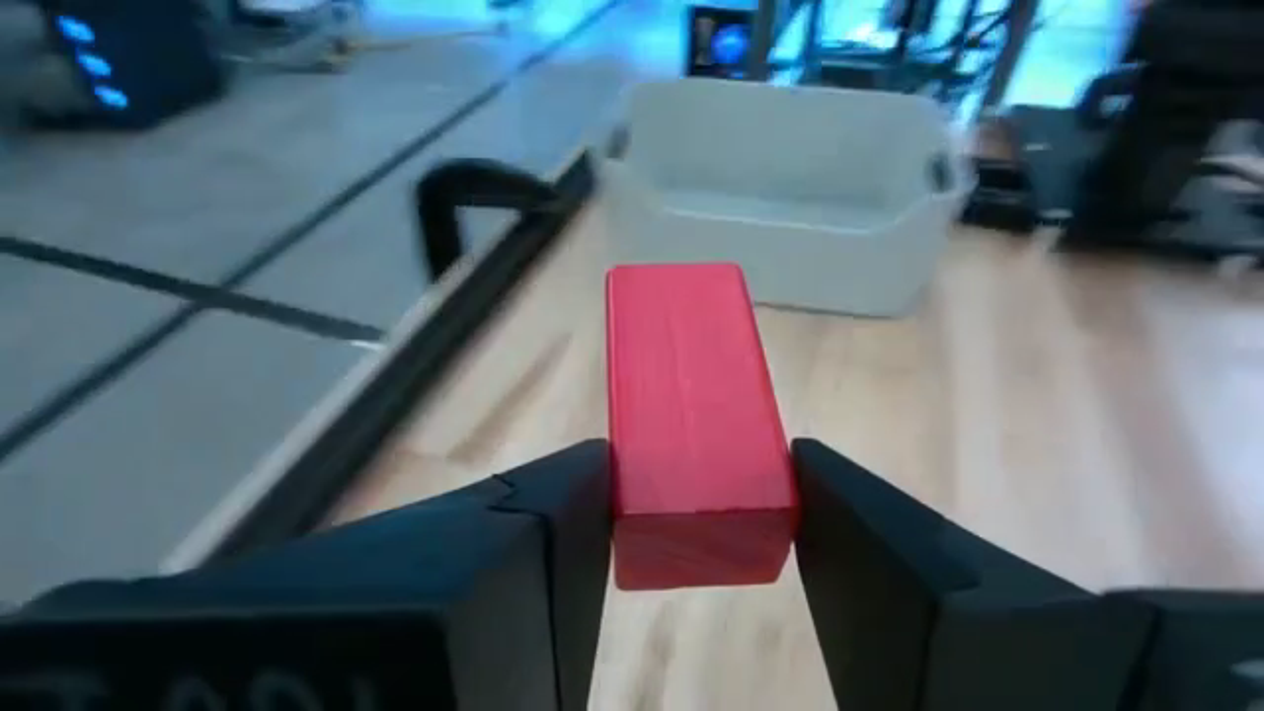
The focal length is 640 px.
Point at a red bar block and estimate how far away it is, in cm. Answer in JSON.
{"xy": [704, 476], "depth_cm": 9.8}
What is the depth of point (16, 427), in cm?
140.4
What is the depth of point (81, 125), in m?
2.60
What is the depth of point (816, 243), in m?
0.33
